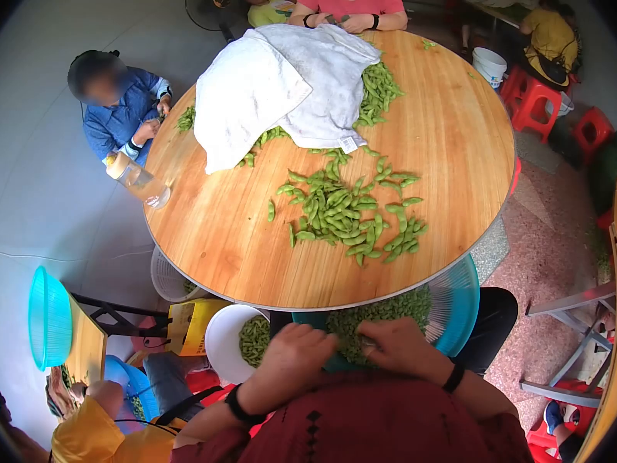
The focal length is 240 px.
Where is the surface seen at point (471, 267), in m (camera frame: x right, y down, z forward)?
(0.336, 0.075, 0.402)

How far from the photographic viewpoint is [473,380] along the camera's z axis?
23.9cm

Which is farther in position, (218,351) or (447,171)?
(218,351)

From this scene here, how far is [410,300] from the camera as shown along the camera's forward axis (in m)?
0.555

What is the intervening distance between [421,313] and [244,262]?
0.445 meters

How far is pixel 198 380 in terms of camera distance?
36.13 inches

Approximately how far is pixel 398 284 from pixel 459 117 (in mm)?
434

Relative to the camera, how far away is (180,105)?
75.1 centimetres

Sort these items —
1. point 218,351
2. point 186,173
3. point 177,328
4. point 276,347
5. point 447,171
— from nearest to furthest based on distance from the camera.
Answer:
point 276,347 < point 447,171 < point 186,173 < point 218,351 < point 177,328

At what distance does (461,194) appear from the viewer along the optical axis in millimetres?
375

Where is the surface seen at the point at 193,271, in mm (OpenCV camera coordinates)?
(-232, 82, 439)

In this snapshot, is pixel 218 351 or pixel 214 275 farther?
pixel 218 351

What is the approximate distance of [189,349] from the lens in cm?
77.3

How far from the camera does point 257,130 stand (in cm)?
48.1

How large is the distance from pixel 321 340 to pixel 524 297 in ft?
4.114

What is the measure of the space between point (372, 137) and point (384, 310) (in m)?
0.412

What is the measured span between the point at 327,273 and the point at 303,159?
24.5cm

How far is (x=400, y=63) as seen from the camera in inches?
22.03

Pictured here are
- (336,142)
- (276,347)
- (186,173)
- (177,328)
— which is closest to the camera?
(276,347)

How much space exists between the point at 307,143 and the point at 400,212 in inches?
9.29

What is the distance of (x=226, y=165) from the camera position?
50.3cm

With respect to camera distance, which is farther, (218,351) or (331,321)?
(218,351)

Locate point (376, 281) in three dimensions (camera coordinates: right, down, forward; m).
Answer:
(0.108, 0.080, 0.360)
